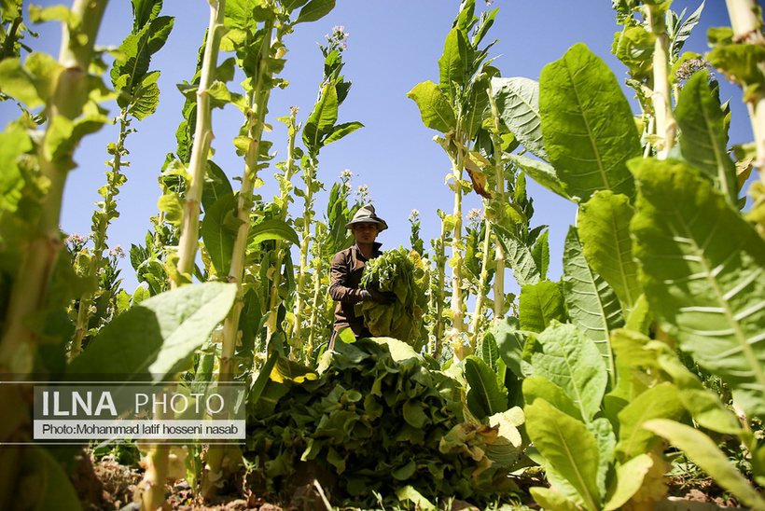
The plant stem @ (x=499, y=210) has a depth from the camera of 253 cm.
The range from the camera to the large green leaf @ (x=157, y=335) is 100 cm.
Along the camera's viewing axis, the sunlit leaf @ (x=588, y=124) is 125 cm out.
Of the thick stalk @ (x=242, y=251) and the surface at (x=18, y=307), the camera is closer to the surface at (x=18, y=307).
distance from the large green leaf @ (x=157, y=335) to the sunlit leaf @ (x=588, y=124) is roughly 105 cm
